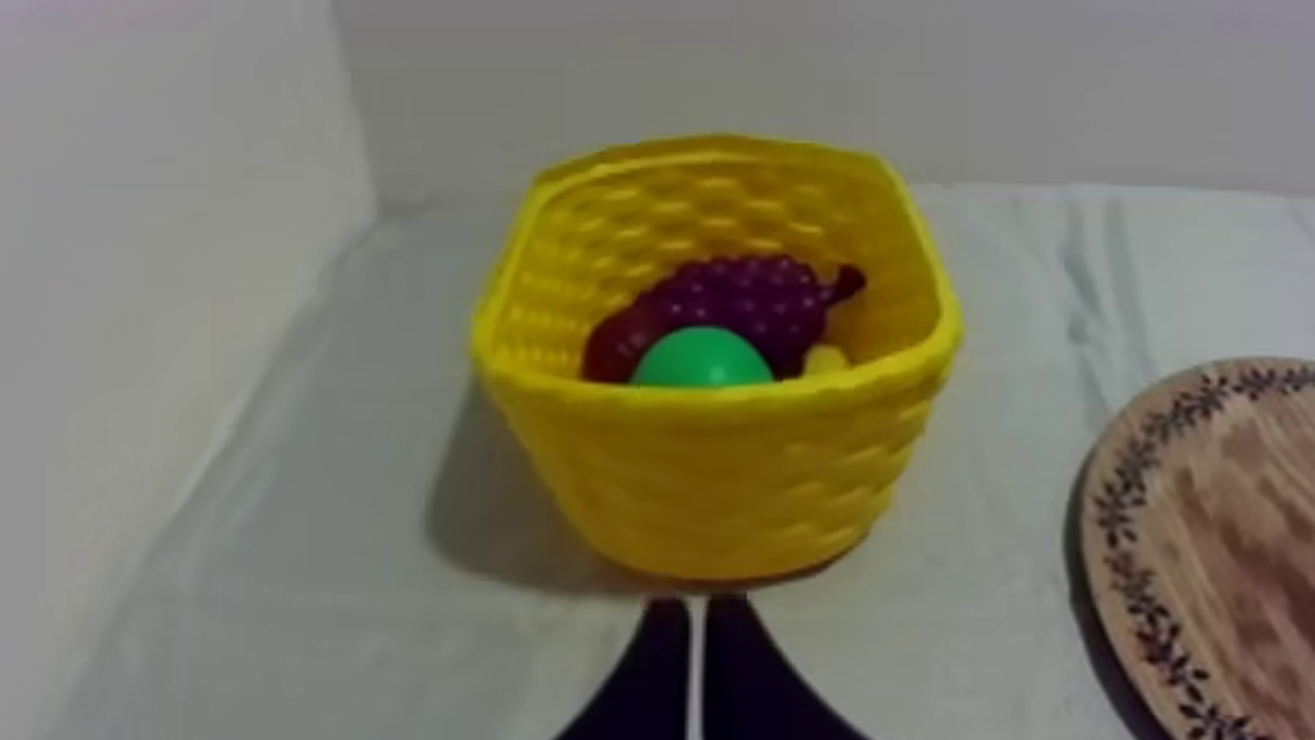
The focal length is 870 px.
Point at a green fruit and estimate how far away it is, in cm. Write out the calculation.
Pixel: (698, 358)
Edges: (640, 357), (763, 357)
Size in pixels = 763 − 640 = 123 px
True size ≈ 5.8 cm
Distance from the camera = focal length × true size ÷ size in pixels = 870 × 5.8 ÷ 123 = 41.0 cm
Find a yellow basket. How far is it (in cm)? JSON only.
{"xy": [707, 481], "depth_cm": 32.1}
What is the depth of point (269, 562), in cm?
42.2
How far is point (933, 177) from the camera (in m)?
0.655
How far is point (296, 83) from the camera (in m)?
0.579
